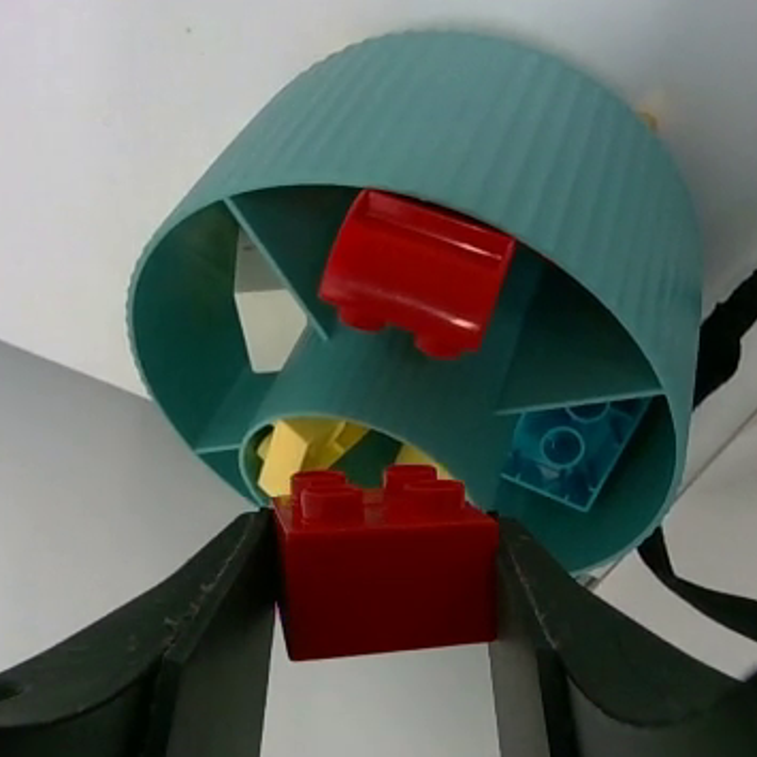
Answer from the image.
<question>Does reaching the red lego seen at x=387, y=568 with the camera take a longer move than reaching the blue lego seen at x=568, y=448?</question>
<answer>no</answer>
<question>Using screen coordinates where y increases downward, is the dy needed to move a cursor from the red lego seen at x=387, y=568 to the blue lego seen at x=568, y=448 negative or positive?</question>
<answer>negative</answer>
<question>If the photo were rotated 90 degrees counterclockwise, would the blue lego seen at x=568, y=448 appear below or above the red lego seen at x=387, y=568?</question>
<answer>above</answer>
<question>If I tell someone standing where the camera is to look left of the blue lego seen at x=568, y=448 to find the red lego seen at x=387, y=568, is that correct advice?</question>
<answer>yes</answer>
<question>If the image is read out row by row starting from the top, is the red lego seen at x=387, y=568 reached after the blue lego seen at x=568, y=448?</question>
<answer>yes</answer>
